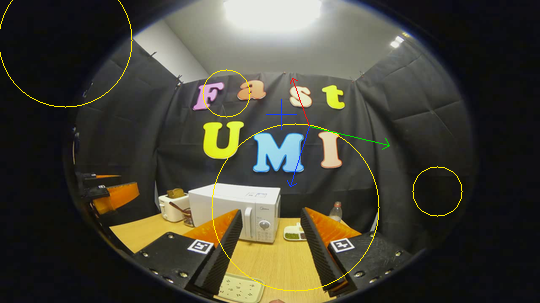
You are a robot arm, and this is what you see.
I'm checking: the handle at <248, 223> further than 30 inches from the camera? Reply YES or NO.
NO
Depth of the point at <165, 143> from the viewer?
37.2 inches
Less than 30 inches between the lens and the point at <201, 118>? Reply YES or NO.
NO
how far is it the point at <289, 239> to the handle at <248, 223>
8.3 inches
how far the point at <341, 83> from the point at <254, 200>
51.2 inches
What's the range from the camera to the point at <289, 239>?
18.8 inches
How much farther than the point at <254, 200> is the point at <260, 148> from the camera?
17.6 inches
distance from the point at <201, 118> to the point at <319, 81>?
43.2 inches
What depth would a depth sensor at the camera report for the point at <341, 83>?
38.3 inches
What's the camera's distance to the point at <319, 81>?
39.5 inches
